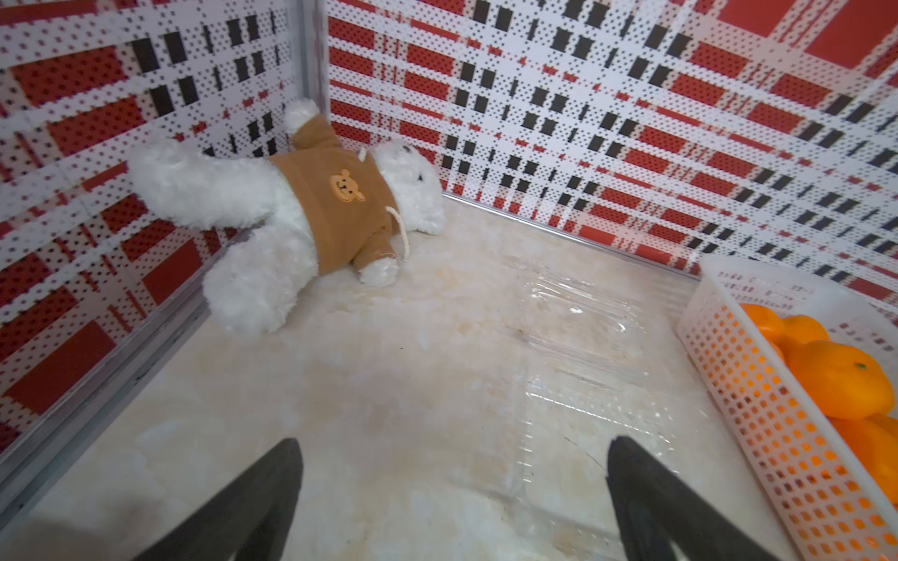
Operator: Along the gripper's pointing direction, how far is the fingertip plane from the white basket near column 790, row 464?
A. 24.4 centimeters
B. 12.3 centimeters
C. 17.3 centimeters
D. 34.4 centimeters
Robot: B
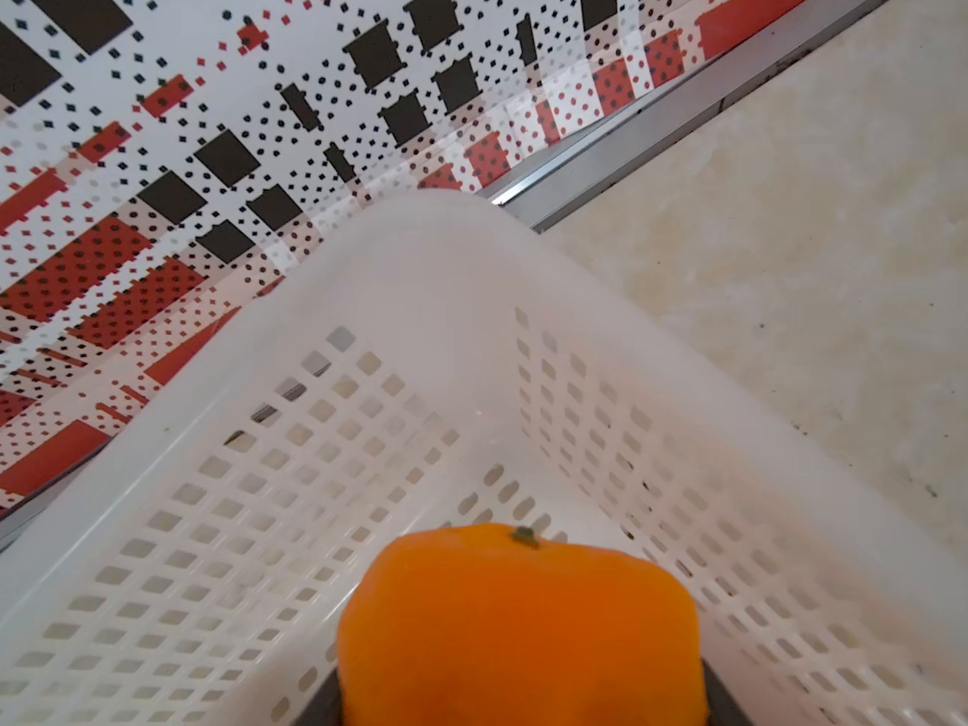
Operator: Along the gripper's pointing direction, how far is the fingertip plane from the white basket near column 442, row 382?
A. 1.7 centimeters
B. 6.4 centimeters
C. 12.3 centimeters
D. 3.3 centimeters
Robot: C
